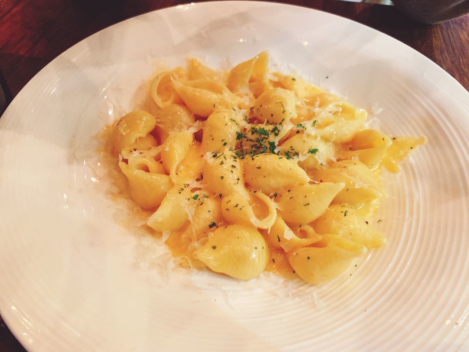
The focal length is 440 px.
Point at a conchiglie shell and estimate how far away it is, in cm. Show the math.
Position in the image: (321, 261)
Edges: (291, 266), (365, 252)
Span in the image = √((365 - 291)² + (266 - 252)²) = 75 px
Real span ≈ 3.3 cm
Depth = focal length · real span / span in the image = 440 · 3.3 / 75 = 19.4 cm
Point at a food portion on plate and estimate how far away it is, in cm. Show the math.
Position in the image: (255, 172)
Edges: (103, 134), (377, 202)
Span in the image = √((377 - 103)² + (202 - 134)²) = 282 px
Real span ≈ 14.3 cm
Depth = focal length · real span / span in the image = 440 · 14.3 / 282 = 22.3 cm
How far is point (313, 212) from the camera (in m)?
0.21
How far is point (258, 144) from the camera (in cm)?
23.7
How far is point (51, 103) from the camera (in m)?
0.22
